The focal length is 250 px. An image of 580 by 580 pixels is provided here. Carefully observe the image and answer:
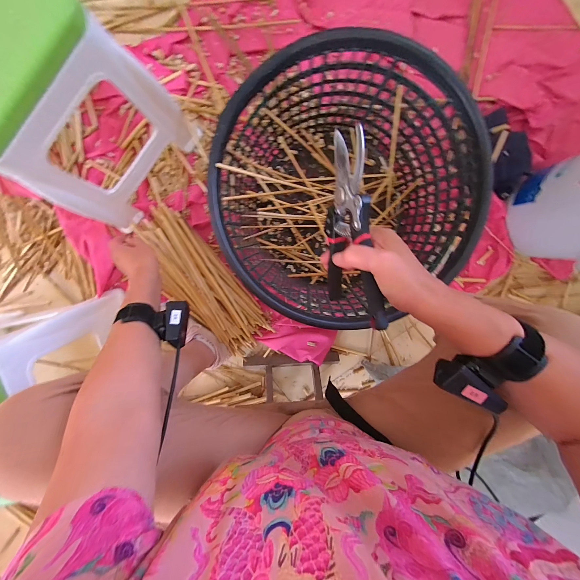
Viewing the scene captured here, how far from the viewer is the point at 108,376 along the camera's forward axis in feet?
0.907

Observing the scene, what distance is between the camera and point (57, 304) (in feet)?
2.144

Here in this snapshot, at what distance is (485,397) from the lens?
0.248 metres

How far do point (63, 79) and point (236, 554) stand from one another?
1.767 ft

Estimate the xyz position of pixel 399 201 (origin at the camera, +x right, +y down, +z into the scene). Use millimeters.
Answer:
(283, -230, 644)

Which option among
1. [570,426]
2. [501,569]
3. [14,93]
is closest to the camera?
[501,569]

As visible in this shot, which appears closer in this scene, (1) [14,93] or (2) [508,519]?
(2) [508,519]

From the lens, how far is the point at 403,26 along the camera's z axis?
1.980 ft

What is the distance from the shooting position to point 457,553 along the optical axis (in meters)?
0.174

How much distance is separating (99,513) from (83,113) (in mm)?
778

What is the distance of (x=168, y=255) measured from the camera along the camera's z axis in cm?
60.1

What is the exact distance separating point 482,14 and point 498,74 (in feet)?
0.467

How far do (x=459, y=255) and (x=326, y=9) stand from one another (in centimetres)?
65.8

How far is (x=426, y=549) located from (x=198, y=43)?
90.3 centimetres

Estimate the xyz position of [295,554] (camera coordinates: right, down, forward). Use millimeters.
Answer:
(4, 189, 178)

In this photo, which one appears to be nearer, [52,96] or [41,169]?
[52,96]

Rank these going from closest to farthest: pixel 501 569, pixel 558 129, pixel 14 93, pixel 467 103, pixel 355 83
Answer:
pixel 501 569, pixel 14 93, pixel 467 103, pixel 355 83, pixel 558 129

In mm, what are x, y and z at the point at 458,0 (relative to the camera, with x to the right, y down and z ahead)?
(412, -711, 610)

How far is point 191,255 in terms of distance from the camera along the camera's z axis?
61.7cm

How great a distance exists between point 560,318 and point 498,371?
144 millimetres

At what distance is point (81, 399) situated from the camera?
255 millimetres

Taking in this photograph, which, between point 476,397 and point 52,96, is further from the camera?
point 52,96

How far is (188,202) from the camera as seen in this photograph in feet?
2.022
